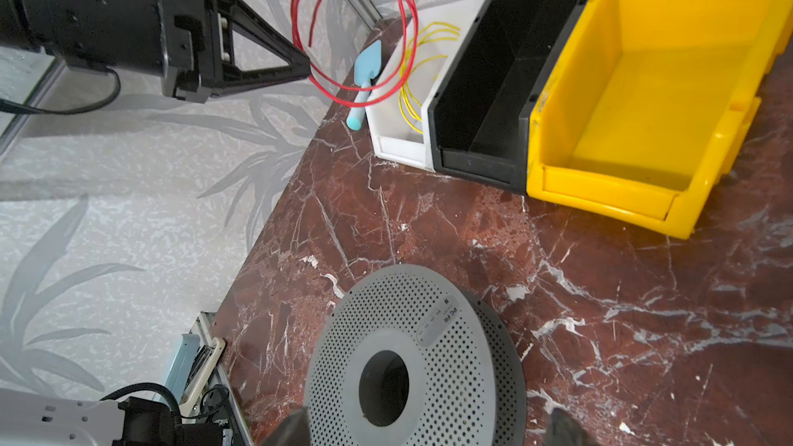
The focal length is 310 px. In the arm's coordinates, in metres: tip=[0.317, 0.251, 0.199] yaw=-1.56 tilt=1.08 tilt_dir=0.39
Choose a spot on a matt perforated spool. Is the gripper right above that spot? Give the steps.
Matt perforated spool: pixel (470, 396)
Spot straight below the gripper: (560, 420)
Offset right in the picture: about -0.043 m
Offset up in the picture: about 0.013 m
Picture right, in the arm's axes = (cos(yaw), sin(yaw)) = (cos(-1.56), sin(-1.56)) = (0.011, -1.000)
Picture up, in the arm's axes = (-sin(yaw), cos(yaw)) = (1.000, 0.011)
Move = offset right * picture right + offset up * picture up = -0.043 * (0.011, -1.000) + 0.013 * (1.000, 0.011) = (0.013, 0.043) m
New position = tip + move = (0.317, 0.251) + (0.013, 0.043) = (0.330, 0.294) m
Distance to move = sqrt(0.013^2 + 0.043^2) = 0.045 m
Lined up (within 0.02 m)? 0.045 >= 0.02, so no
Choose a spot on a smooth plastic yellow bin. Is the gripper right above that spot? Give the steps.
Smooth plastic yellow bin: pixel (659, 90)
Spot straight below the gripper: (560, 420)
Offset right in the picture: about 0.136 m
Offset up in the picture: about 0.242 m
Picture right, in the arm's axes = (cos(yaw), sin(yaw)) = (cos(-1.56), sin(-1.56)) = (0.011, -1.000)
Picture up, in the arm's axes = (-sin(yaw), cos(yaw)) = (1.000, 0.011)
Move = offset right * picture right + offset up * picture up = 0.136 * (0.011, -1.000) + 0.242 * (1.000, 0.011) = (0.243, -0.133) m
New position = tip + move = (0.317, 0.251) + (0.243, -0.133) = (0.560, 0.118) m
Distance to move = sqrt(0.243^2 + (-0.133)^2) = 0.277 m
Lined up (within 0.02 m)? 0.277 >= 0.02, so no
